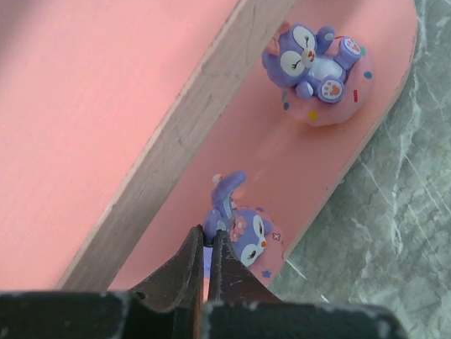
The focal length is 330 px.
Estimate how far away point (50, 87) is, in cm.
8.1
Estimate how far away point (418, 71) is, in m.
0.230
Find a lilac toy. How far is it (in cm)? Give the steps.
Location: (295, 61)
Opposite edges: (295, 88), (329, 26)
Apparent size = √((329 - 295)² + (88 - 26)²) = 71 px
Real size ≈ 4.1 cm
Depth = focal length · real size / apparent size = 330 · 4.1 / 71 = 19.1 cm
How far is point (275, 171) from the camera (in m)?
0.229
